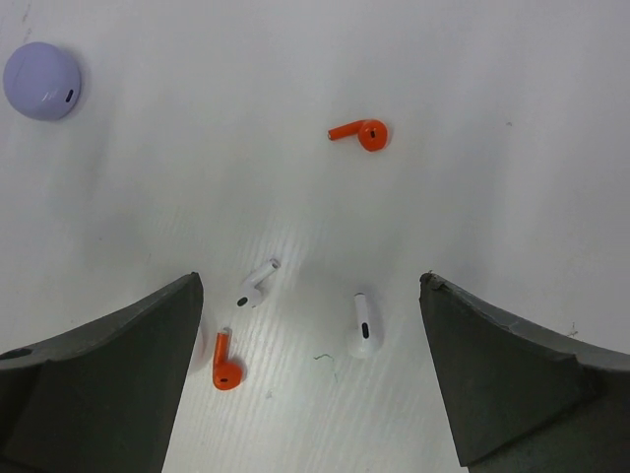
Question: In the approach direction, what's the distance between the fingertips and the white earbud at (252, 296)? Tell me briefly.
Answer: 2.6 centimetres from the fingertips.

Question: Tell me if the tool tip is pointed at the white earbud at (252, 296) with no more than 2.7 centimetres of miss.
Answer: no

